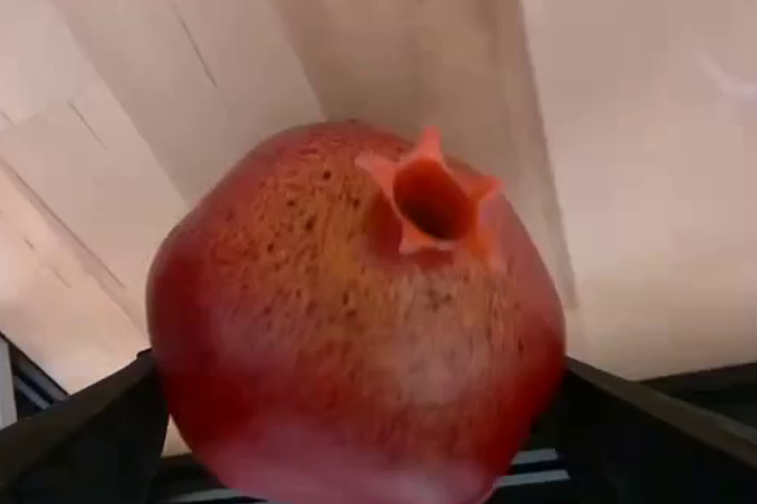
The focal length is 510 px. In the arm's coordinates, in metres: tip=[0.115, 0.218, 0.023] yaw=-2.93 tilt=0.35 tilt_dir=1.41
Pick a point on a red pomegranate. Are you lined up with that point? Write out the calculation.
Red pomegranate: at (355, 327)
Spot straight below the gripper: (369, 269)
Offset right in the image: about -0.002 m
Offset up in the image: about 0.033 m (measured parallel to the ground, though from here the point appears below the landing spot)
Image right, in the arm's axes = (cos(yaw), sin(yaw)) = (cos(-2.93), sin(-2.93)) = (-0.978, -0.210)
Image up, in the arm's axes = (-sin(yaw), cos(yaw)) = (0.210, -0.978)
Move = offset right * image right + offset up * image up = -0.002 * (-0.978, -0.210) + 0.033 * (0.210, -0.978) = (0.009, -0.032) m
Target = tip + move = (0.115, 0.218) + (0.009, -0.032) = (0.124, 0.186) m
Length of the move = sqrt(0.009^2 + (-0.032)^2) = 0.033 m
Lined up (within 0.02 m)? 0.033 >= 0.02, so no
